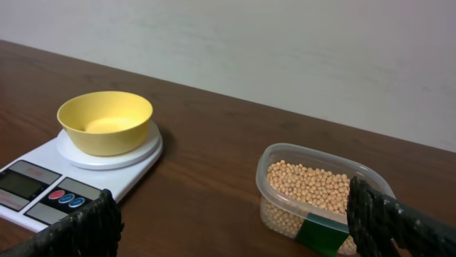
**Question:** Suppose another picture is butted against this photo's right edge. Is the pale yellow bowl at (x=103, y=118) nearer that shared border than the opposite edge?
(A) no (B) yes
**Answer:** A

**Question:** Is it true that the pale yellow bowl at (x=103, y=118) is anywhere but the right half of the image?
(A) yes (B) no
**Answer:** A

